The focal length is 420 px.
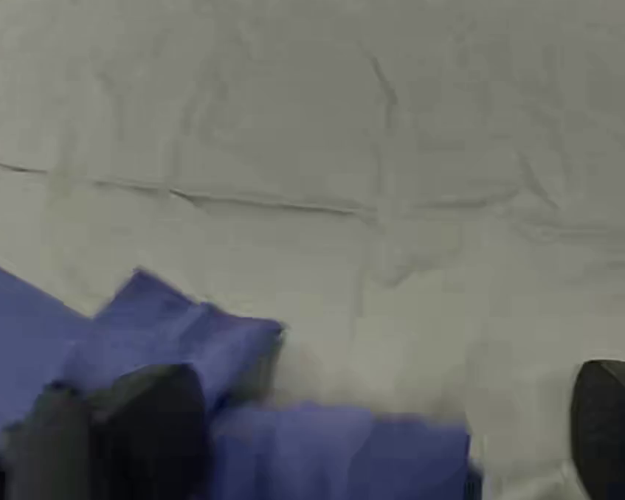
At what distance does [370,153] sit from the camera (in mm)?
197

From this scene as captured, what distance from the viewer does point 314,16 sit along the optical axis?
25.9 centimetres

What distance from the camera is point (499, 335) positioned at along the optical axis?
0.147 metres

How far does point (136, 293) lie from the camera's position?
213 millimetres

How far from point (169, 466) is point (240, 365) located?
0.219 ft

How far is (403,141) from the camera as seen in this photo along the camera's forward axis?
0.642ft

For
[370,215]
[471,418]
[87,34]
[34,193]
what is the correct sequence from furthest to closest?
1. [87,34]
2. [34,193]
3. [370,215]
4. [471,418]

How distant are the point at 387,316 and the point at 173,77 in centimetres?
20.9

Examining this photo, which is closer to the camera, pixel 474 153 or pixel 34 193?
pixel 474 153

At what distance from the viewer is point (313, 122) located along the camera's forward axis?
213 mm

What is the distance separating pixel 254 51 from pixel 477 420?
243mm

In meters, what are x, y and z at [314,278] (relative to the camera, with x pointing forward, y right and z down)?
(0.175, 0.001, 0.012)

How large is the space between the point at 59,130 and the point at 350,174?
0.714 feet

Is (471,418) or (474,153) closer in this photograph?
(471,418)

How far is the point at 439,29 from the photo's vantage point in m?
0.229

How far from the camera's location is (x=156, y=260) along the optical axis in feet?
0.644

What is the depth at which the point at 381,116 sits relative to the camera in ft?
0.676

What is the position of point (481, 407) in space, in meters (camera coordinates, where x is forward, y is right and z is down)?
(0.138, 0.058, 0.059)

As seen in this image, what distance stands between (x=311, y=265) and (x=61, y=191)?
17.0 centimetres

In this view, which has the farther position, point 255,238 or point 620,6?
point 620,6

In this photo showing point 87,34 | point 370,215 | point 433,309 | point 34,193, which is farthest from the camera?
point 87,34

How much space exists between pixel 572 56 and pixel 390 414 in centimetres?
22.4

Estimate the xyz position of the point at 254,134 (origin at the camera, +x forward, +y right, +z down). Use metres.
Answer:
(0.218, -0.032, -0.061)
